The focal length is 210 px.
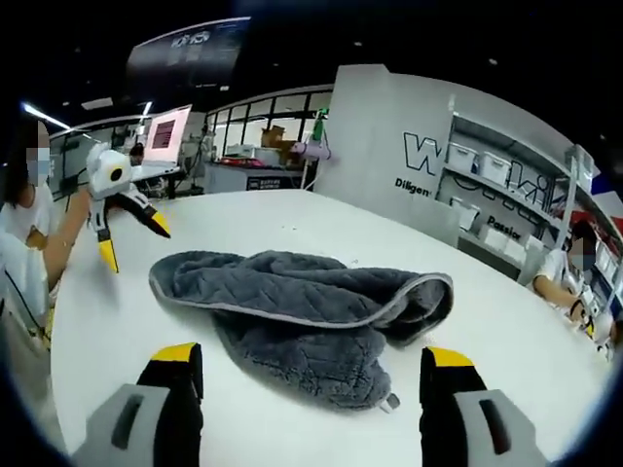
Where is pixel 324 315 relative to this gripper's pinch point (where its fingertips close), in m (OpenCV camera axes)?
(0.001, 0.011, 0.066)

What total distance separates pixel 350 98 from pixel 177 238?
3041mm

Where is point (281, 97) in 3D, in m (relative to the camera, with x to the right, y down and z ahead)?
(-0.685, -3.358, 3.624)

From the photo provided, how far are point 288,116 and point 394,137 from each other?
252.5cm

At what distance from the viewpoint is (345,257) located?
18.54 inches

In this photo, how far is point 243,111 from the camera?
4.392m

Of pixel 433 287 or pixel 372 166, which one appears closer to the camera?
pixel 433 287

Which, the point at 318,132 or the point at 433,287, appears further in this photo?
the point at 318,132

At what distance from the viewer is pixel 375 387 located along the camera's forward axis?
143 millimetres

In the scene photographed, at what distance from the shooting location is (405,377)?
0.195m

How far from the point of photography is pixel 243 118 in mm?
4436

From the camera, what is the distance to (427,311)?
223 mm

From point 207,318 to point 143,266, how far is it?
19.4 centimetres

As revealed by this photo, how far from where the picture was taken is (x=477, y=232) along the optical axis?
5.779 feet

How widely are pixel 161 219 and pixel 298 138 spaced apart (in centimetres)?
394.8

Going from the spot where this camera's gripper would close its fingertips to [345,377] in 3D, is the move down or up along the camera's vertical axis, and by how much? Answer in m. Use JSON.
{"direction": "down", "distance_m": 0.056}

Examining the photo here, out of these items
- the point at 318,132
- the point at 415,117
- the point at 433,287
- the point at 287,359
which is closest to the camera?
the point at 287,359

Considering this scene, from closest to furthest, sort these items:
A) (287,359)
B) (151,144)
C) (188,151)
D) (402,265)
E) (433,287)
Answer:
(287,359) < (433,287) < (402,265) < (151,144) < (188,151)

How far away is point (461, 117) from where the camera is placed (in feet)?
4.108

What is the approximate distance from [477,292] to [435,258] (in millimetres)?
193

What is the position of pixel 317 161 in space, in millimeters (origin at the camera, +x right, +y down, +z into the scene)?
(73, -1213, 2664)

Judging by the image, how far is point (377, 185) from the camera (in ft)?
8.102

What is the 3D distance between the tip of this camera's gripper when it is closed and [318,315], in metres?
0.067

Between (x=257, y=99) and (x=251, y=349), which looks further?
(x=257, y=99)

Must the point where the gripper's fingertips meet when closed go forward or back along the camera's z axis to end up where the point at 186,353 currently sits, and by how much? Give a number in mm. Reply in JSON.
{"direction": "back", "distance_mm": 53}

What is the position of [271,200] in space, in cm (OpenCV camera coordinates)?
(-17.8, -20.3, 85.0)

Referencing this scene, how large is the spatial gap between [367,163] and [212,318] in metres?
2.693
